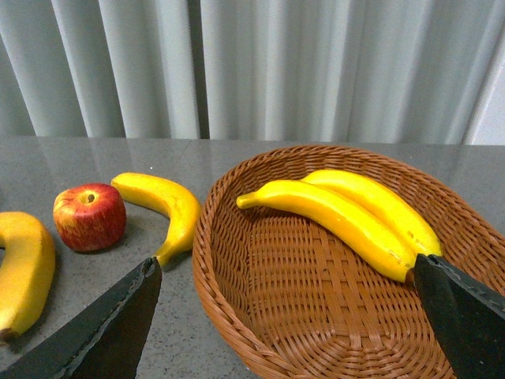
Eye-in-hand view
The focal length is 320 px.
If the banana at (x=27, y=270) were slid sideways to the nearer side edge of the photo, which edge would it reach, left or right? left
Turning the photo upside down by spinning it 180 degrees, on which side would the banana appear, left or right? right
